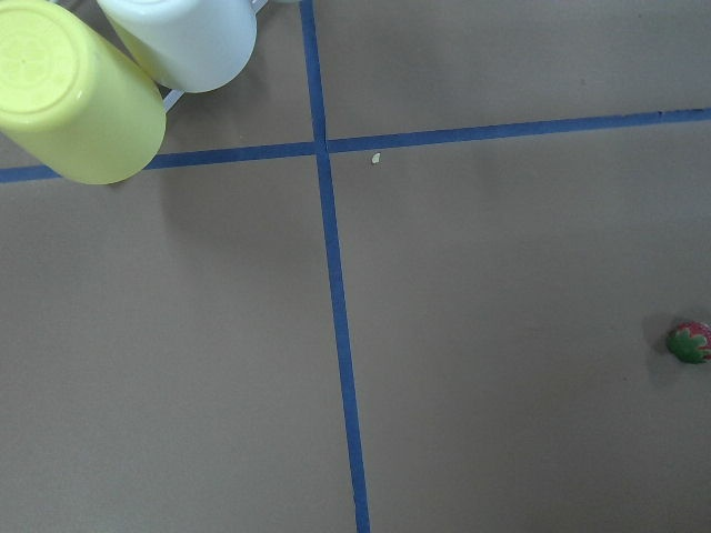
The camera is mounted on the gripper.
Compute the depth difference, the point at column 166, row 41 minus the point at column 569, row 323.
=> -15.3 centimetres.
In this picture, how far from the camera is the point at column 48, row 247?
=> 35.9 centimetres.
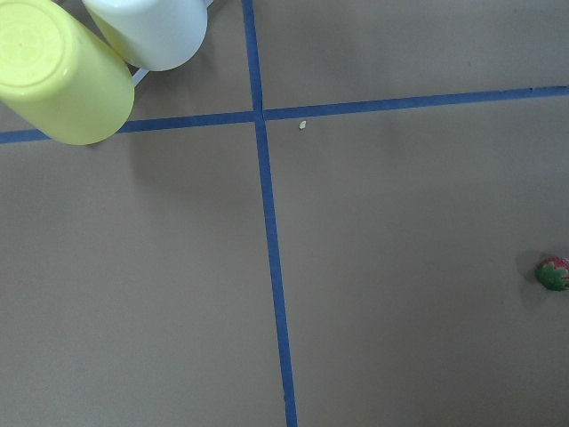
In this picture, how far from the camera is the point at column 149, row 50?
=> 26.4 centimetres.
